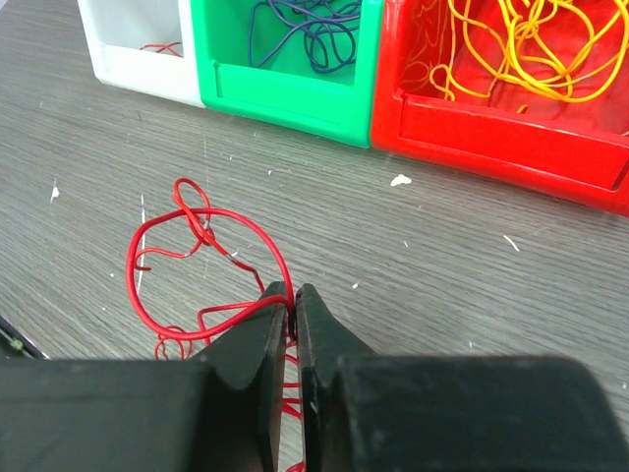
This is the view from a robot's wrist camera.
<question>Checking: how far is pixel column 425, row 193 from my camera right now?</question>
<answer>0.227 m</answer>
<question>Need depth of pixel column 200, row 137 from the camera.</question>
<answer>0.304 m</answer>
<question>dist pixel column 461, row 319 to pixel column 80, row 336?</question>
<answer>0.236 m</answer>
